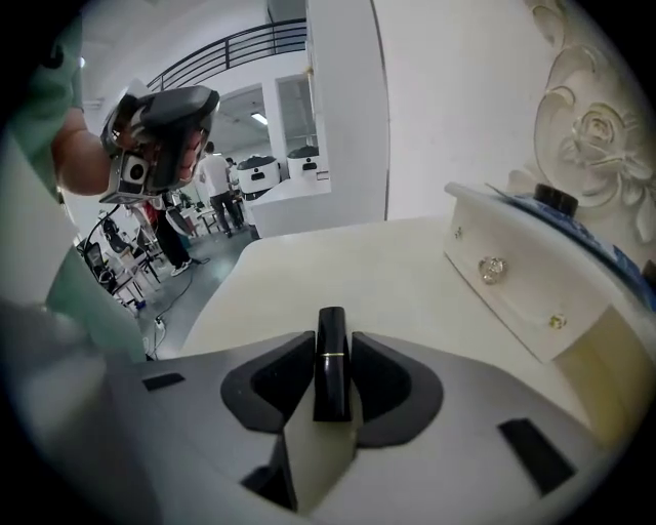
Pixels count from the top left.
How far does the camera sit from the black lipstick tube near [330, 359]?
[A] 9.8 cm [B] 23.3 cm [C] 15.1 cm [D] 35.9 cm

A

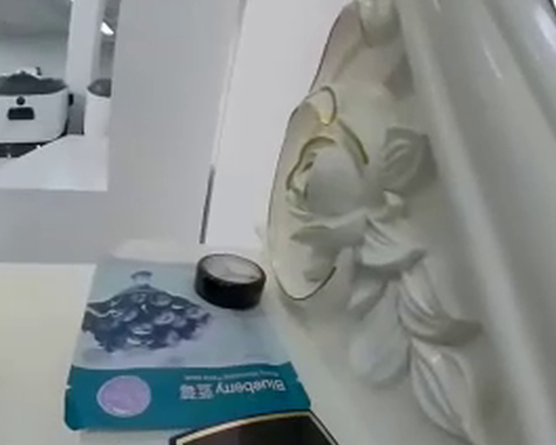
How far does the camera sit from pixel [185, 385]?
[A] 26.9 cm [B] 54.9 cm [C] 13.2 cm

C

